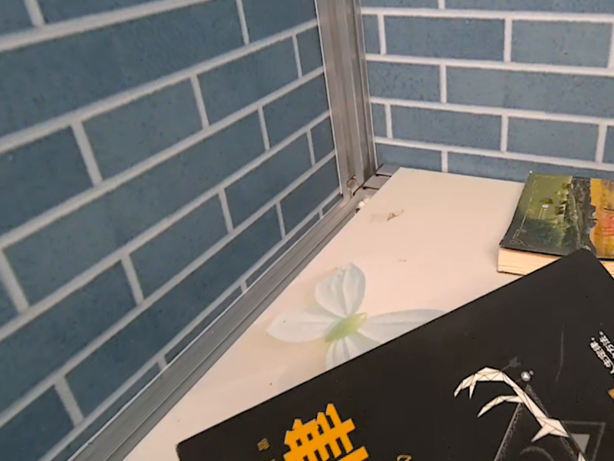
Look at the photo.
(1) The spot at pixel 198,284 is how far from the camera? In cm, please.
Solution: Approximately 44.2 centimeters.
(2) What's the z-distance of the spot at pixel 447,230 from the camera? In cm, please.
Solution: Approximately 41.9 centimeters.
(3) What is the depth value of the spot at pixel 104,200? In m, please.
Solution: Approximately 0.363 meters.
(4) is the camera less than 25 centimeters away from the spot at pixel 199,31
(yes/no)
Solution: No.
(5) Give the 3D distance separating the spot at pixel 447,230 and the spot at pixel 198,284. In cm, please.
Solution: Approximately 20.0 centimeters.
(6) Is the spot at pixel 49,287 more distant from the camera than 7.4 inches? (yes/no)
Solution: Yes.
